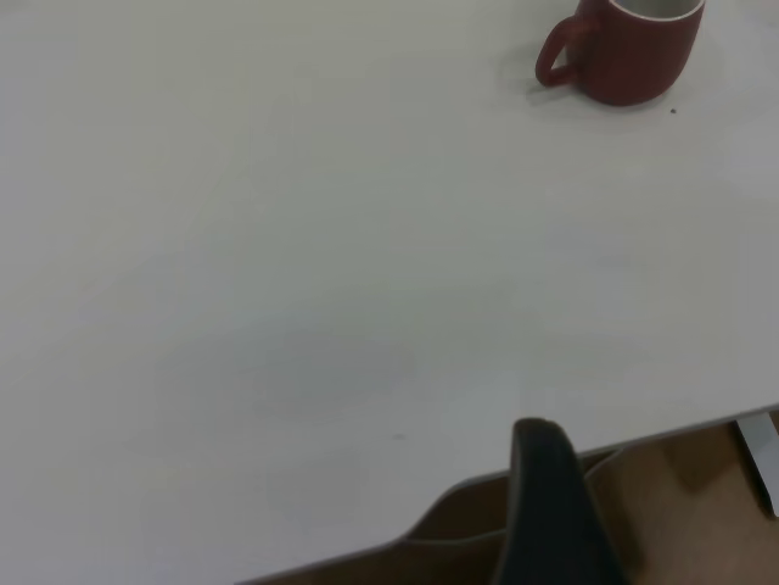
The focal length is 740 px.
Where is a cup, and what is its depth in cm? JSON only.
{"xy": [628, 48], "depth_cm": 53.3}
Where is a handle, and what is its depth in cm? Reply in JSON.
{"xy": [575, 27], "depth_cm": 53.1}
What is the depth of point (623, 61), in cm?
54.6
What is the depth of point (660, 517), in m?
1.258
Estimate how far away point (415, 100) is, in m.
0.585
